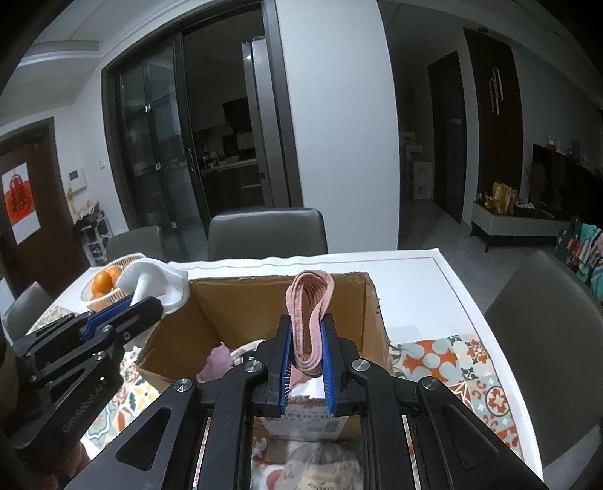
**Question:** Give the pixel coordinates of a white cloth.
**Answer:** x=160, y=281

